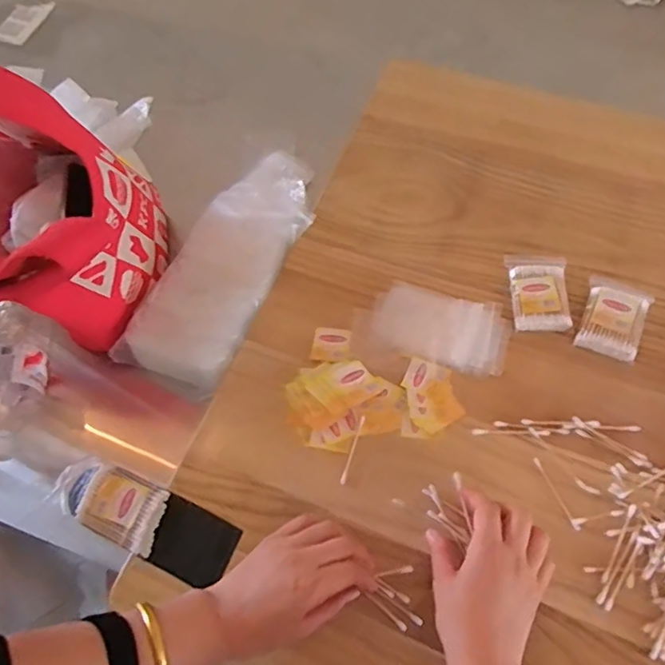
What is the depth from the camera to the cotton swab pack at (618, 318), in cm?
60.5
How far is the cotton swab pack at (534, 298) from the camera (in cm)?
62.9
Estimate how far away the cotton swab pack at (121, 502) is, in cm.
55.1
